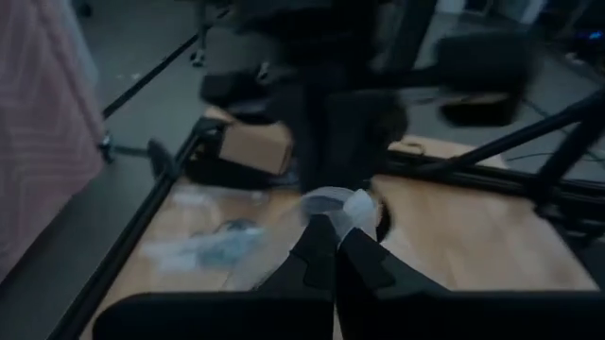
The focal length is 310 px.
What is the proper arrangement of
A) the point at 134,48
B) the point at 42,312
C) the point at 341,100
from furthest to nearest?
the point at 134,48
the point at 42,312
the point at 341,100

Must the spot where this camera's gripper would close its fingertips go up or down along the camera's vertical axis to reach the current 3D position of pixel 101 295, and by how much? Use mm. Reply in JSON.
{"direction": "down", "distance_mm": 128}

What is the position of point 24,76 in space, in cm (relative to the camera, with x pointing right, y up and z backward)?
(-82.3, 28.1, -88.8)

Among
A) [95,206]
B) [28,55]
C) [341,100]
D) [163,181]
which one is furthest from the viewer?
[95,206]

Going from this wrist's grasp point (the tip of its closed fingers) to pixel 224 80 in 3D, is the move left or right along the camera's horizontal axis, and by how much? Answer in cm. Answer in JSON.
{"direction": "left", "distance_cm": 6.0}

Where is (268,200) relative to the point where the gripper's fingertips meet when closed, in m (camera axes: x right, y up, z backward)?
(-0.072, -0.030, -0.422)

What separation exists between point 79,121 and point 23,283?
0.58 meters

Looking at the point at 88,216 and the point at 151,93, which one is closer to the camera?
the point at 88,216

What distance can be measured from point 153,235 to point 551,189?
2.511ft

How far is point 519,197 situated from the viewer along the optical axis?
65.2cm

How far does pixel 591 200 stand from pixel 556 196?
85mm

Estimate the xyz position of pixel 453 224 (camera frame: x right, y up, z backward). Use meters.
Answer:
(0.272, -0.095, -0.556)

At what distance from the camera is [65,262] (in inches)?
43.27

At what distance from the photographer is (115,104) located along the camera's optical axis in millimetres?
2040

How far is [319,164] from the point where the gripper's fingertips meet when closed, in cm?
6.4

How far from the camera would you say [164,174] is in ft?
1.72

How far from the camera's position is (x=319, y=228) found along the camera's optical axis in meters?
0.09

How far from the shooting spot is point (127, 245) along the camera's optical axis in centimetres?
41.2

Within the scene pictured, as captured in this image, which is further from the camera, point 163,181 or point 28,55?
point 28,55

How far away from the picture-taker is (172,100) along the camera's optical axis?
2.19 metres

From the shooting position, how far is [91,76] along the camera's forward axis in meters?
1.21

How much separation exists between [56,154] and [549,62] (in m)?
5.84

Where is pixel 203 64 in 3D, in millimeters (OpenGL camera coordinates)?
(-899, 963, -2717)

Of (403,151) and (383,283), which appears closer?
(383,283)

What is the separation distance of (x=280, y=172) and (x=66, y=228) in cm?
118.6

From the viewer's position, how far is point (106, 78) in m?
2.29

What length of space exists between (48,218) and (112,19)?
312.2 cm
